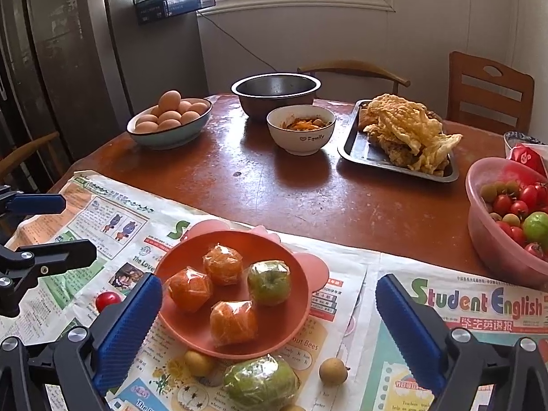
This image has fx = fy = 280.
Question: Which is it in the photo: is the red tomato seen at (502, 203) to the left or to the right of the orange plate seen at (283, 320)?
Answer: right

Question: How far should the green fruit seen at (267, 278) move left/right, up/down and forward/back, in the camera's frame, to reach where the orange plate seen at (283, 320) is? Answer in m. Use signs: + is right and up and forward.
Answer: (0.013, -0.042, 0.006)

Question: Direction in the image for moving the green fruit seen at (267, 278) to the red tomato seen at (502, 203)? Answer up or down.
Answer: up

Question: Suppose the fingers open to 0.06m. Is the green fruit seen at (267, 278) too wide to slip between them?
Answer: no

